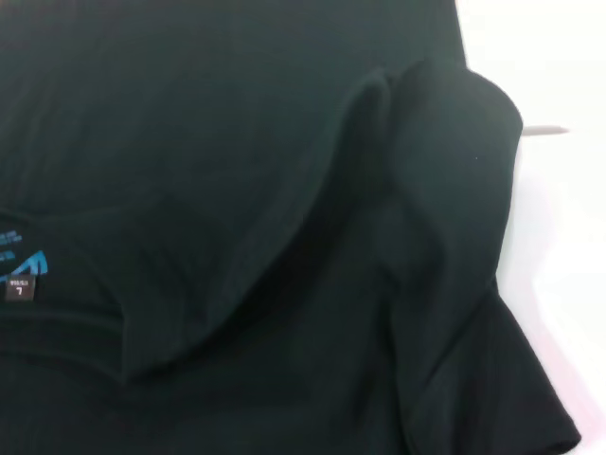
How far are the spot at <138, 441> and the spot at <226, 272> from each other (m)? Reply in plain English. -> Between the spot at <138, 441> and the spot at <226, 272>, the distance is 0.080m.
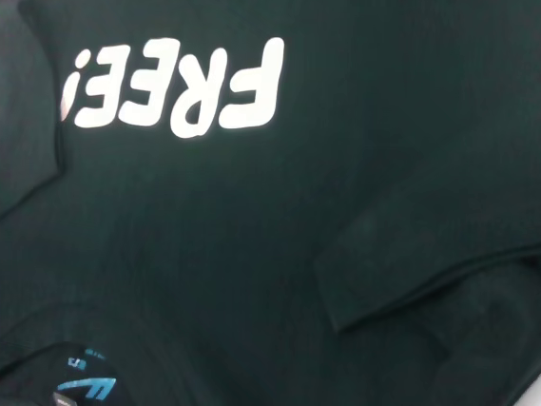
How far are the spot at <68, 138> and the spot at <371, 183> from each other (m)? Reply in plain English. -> Between the spot at <68, 138> and the spot at <371, 183>, the distance is 0.214m.
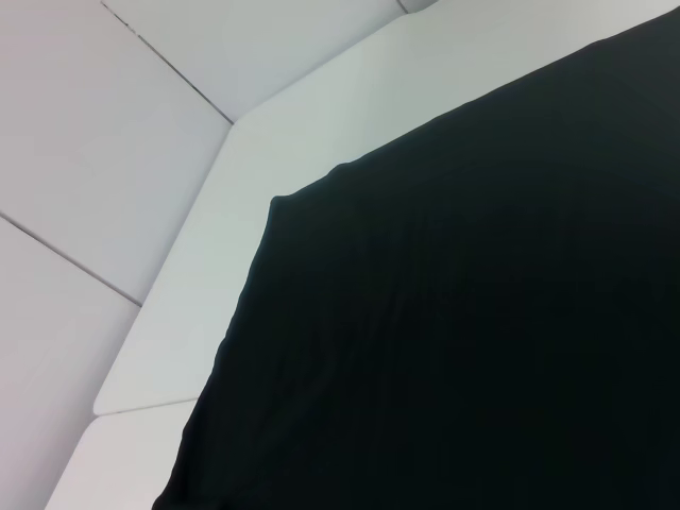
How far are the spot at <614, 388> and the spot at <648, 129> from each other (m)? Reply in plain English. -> Between the spot at <614, 388> and the spot at <648, 129>, the distance is 0.207m.
